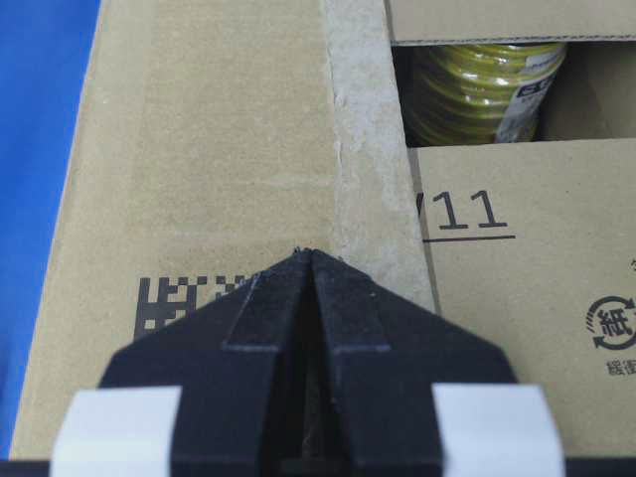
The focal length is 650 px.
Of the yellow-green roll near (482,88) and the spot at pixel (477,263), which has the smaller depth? spot at pixel (477,263)
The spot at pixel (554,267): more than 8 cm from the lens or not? Yes
